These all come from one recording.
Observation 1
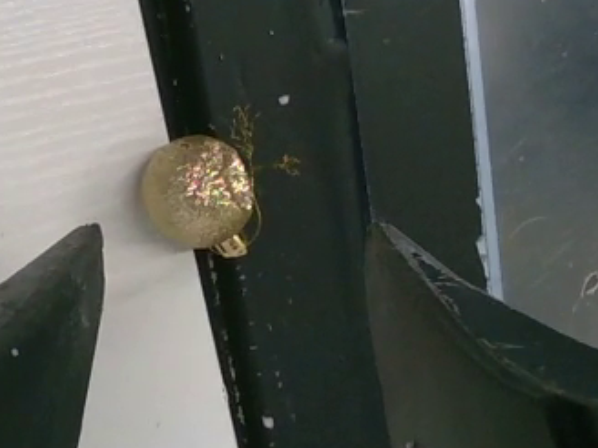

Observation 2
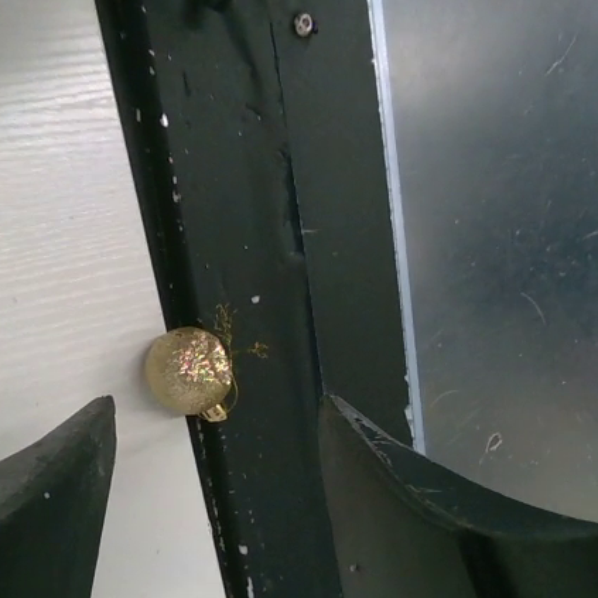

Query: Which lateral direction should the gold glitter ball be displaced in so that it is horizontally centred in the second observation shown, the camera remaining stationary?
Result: Right
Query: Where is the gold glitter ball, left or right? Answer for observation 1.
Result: Left
